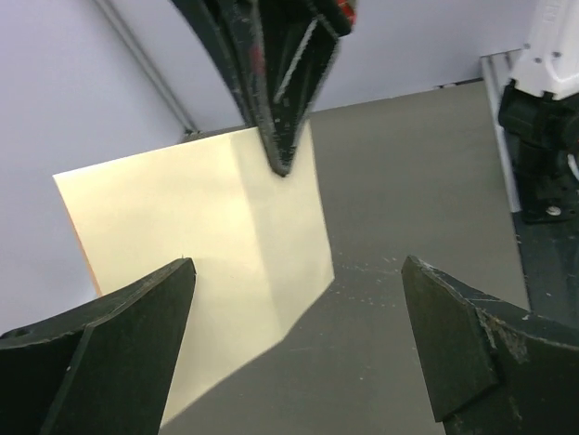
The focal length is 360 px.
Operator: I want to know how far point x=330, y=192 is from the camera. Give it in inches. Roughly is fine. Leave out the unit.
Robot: 25
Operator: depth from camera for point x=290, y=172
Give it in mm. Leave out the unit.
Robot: 198
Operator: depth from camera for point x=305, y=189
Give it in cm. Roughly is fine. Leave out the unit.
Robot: 21
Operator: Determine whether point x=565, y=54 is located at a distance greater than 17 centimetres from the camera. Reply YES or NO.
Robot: YES
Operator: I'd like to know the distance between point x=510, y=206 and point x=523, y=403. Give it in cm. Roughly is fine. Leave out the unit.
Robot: 51
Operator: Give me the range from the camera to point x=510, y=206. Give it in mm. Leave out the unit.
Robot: 504
